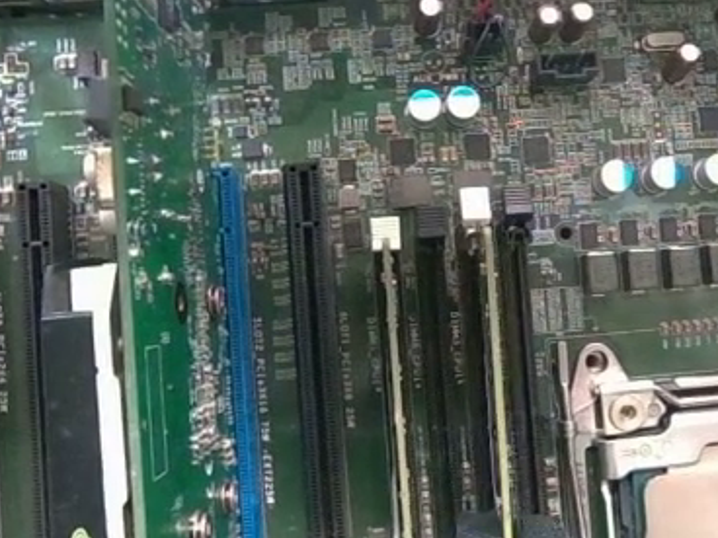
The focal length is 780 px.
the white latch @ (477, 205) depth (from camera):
17.1 centimeters
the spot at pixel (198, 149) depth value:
16.6 centimeters
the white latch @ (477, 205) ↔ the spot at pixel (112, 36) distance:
8.2 centimeters
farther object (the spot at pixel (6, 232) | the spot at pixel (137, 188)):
the spot at pixel (6, 232)
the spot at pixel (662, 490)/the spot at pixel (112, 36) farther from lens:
the spot at pixel (662, 490)
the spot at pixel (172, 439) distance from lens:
13.6 centimeters
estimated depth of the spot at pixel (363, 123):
19.3 centimeters
